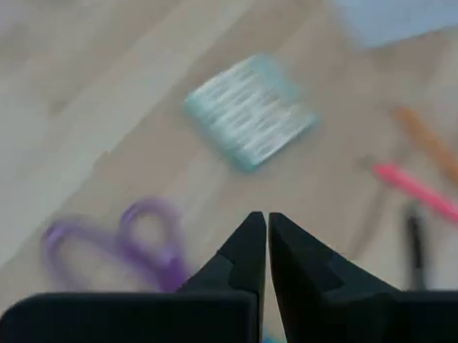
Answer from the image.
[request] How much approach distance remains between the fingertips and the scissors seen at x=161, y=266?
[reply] 8.1cm.
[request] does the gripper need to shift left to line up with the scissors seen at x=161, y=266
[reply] Yep.
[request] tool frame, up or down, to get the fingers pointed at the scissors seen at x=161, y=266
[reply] Down.
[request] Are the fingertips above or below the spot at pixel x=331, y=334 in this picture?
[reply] Above.
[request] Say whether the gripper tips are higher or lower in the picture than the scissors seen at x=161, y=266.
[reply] Higher.
